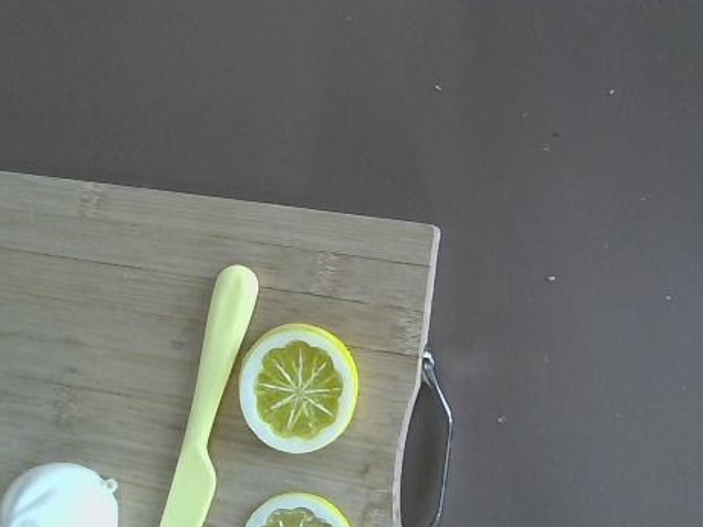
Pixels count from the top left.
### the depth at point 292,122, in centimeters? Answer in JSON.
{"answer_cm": 37.7}

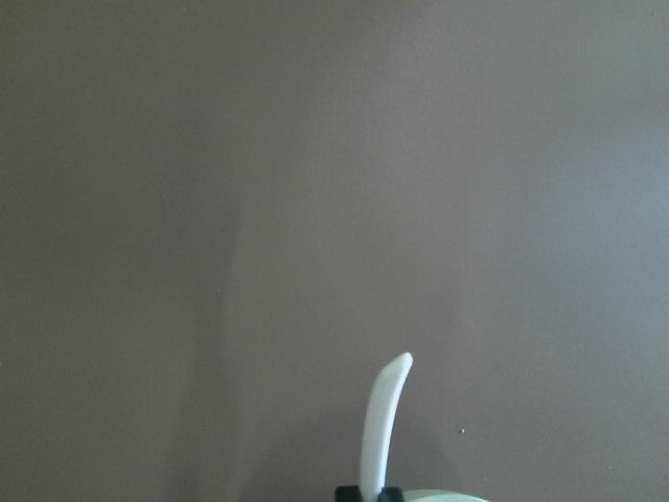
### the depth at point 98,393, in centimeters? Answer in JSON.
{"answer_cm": 23.6}

